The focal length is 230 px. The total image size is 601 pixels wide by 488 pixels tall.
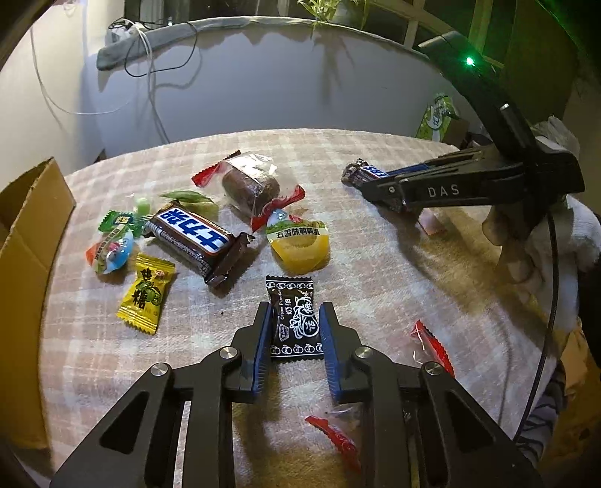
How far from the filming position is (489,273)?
6.32 inches

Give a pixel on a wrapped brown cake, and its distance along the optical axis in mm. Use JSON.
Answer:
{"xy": [249, 187], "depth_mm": 153}

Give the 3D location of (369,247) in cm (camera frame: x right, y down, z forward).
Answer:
(5.6, 0.0, 17.0)

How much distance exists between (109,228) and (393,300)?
227mm

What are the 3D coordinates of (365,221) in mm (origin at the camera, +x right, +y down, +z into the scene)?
(58, -21, 187)

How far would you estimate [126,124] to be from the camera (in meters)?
0.47

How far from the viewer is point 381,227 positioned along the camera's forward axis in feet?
0.60

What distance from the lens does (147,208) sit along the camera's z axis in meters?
0.16

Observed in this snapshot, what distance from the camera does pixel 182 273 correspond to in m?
0.14

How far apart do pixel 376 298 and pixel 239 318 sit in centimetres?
8.7

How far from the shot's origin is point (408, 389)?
61mm

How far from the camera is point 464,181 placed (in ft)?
0.30

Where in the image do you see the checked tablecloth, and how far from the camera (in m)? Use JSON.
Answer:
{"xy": [375, 285], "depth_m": 0.149}

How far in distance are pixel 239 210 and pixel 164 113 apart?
22.99 inches

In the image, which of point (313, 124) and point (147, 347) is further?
point (313, 124)

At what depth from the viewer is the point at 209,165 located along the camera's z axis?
0.21 metres

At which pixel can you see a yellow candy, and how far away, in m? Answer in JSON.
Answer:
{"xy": [147, 296], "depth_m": 0.116}

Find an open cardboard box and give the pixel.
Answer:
(26, 240)

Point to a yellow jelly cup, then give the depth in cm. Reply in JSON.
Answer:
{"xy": [298, 244], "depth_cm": 14.5}

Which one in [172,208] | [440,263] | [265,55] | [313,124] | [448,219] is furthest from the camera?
[313,124]

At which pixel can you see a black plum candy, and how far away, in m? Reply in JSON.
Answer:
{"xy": [295, 319], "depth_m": 0.119}

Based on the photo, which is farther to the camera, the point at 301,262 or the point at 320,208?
the point at 320,208

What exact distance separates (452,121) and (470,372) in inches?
33.66
